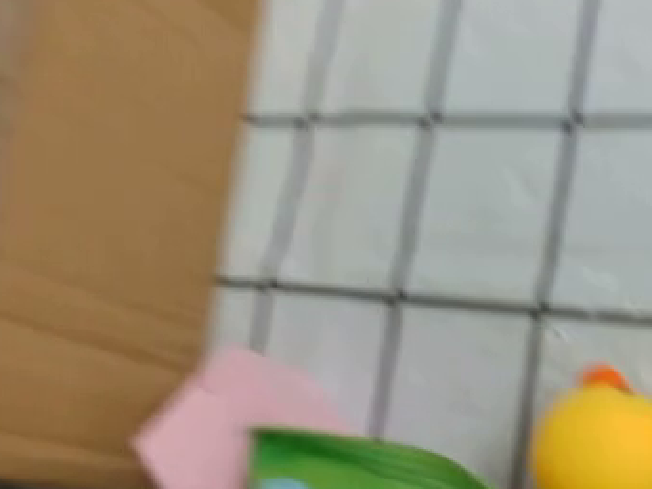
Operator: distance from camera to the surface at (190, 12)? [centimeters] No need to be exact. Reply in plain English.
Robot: The estimated depth of the surface at (190, 12) from the camera is 32 cm.
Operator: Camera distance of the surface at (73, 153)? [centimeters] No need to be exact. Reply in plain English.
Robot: Seen from the camera, the surface at (73, 153) lies at a depth of 28 cm.
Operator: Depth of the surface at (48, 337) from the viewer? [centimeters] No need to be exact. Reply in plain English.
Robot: Looking through the camera, the surface at (48, 337) is about 28 cm away.
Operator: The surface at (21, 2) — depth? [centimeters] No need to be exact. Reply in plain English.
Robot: Seen from the camera, the surface at (21, 2) lies at a depth of 27 cm.
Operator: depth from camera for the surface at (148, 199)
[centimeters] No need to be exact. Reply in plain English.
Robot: The surface at (148, 199) has a depth from the camera of 30 cm.
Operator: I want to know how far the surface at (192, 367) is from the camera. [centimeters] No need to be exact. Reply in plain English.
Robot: The camera is separated from the surface at (192, 367) by 32 cm.
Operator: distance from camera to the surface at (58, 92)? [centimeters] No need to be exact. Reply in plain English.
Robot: In camera coordinates, the surface at (58, 92) has a depth of 28 cm.
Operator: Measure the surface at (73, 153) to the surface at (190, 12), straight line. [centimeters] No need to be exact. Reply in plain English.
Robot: The direct distance between the surface at (73, 153) and the surface at (190, 12) works out to 6 cm.
